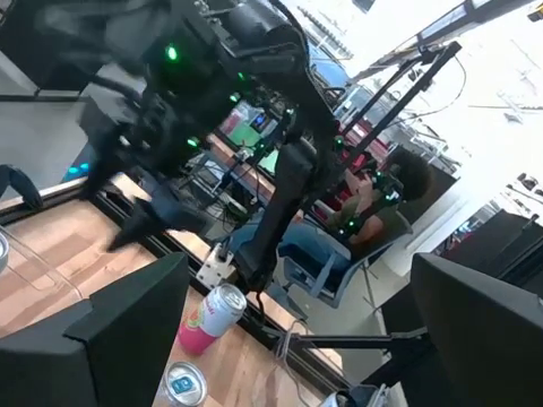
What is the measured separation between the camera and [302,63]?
1.195 feet

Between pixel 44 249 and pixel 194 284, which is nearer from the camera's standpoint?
pixel 44 249

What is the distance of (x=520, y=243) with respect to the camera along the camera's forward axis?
298.8 cm

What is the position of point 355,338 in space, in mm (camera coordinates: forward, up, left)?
(759, -281, -175)

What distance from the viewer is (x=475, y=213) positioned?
462.7cm

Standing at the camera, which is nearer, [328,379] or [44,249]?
[44,249]

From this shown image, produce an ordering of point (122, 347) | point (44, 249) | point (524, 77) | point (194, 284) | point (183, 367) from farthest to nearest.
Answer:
point (524, 77) → point (194, 284) → point (44, 249) → point (183, 367) → point (122, 347)

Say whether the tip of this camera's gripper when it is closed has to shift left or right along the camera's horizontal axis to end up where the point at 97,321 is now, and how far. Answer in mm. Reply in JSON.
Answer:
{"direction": "left", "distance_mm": 40}

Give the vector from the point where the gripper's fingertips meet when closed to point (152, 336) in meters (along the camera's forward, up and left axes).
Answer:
(-0.029, -0.010, 0.037)

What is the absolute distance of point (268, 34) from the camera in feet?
1.070

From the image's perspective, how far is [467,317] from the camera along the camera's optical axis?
0.081 m

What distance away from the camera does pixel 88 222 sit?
69.4 cm

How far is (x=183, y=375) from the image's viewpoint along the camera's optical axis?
401 millimetres

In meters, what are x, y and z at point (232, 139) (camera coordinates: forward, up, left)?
(1.913, 0.333, 0.203)

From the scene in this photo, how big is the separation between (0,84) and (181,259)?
310.6 centimetres

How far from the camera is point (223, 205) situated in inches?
112.12

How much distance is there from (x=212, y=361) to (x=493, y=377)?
2.080ft

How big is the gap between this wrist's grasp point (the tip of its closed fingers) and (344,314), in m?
3.508

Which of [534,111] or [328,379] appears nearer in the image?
[328,379]

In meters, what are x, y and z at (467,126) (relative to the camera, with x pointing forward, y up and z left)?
(4.653, 0.990, -2.503)

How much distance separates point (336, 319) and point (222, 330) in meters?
2.843

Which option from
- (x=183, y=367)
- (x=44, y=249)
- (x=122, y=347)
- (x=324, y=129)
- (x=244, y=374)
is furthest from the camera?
(x=244, y=374)

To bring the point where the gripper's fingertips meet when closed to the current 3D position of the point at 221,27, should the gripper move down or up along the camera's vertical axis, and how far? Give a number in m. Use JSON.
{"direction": "up", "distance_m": 0.181}

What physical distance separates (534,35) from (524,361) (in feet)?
15.424

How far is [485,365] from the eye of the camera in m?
0.076

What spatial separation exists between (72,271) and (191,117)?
0.393 meters

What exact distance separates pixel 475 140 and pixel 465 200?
2.530 feet
